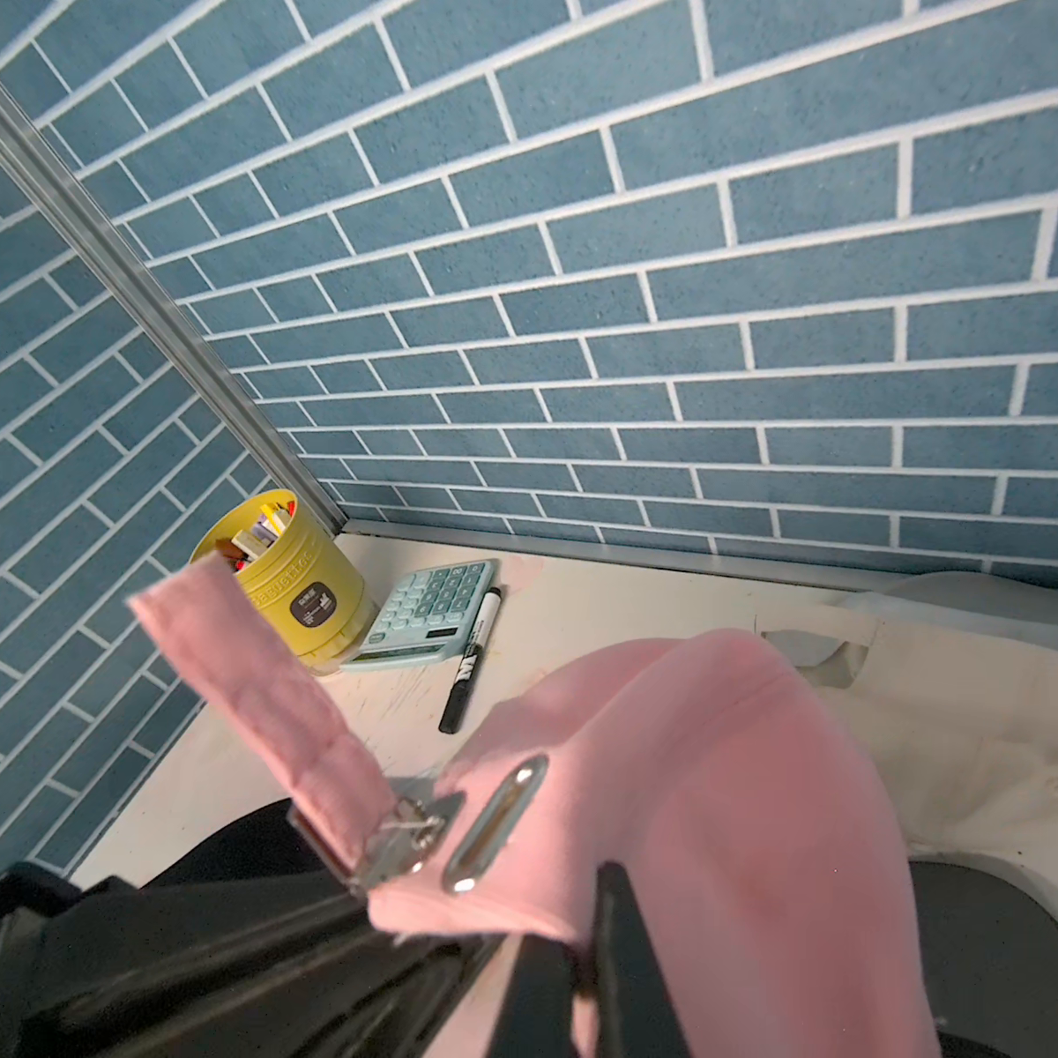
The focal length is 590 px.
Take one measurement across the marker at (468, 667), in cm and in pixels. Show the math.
Actual span ~ 14.3 cm
Edges: (447, 733), (496, 587)
Apparent span = sqrt((496 - 447)**2 + (733 - 587)**2) = 154 px
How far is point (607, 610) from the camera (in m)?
0.56
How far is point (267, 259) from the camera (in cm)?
54.5
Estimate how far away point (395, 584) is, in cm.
67.4
